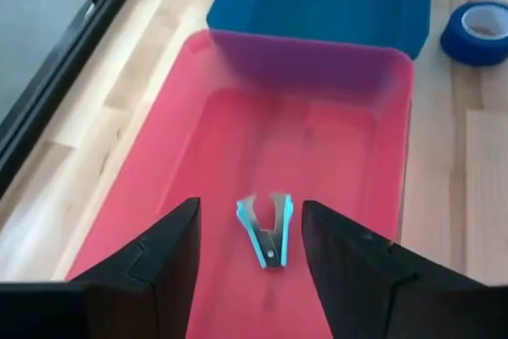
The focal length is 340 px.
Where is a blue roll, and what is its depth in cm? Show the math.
Position in the image: (484, 32)
Opposite edges: (468, 64), (500, 2)
Apparent size = √((500 - 468)² + (64 - 2)²) = 70 px
True size ≈ 6.3 cm
Distance from the camera = focal length · true size / apparent size = 340 · 6.3 / 70 = 30.6 cm
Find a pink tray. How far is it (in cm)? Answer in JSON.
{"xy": [278, 113], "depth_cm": 32.1}
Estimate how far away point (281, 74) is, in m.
0.308
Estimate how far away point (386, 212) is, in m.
0.258
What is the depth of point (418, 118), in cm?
29.5
